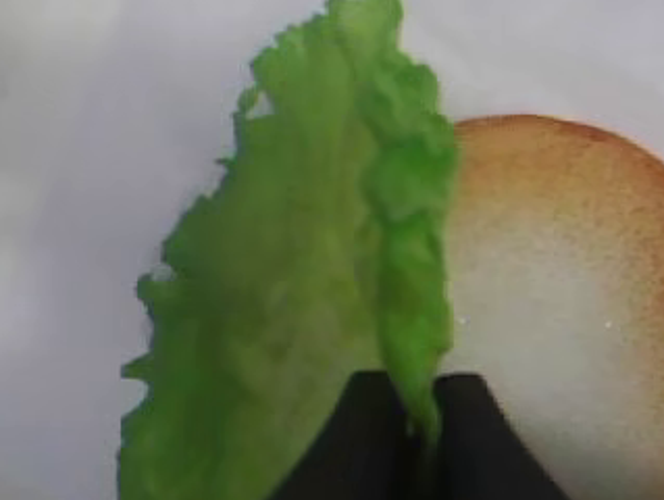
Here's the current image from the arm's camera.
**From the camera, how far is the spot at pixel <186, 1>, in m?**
About 0.205 m.

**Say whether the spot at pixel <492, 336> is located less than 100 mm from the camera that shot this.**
No.

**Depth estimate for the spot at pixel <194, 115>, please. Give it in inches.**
About 8.0 in.

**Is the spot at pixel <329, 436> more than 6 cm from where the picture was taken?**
Yes.

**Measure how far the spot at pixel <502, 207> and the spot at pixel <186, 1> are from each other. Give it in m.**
About 0.083 m.

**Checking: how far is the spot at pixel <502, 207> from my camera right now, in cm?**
About 16.2 cm.

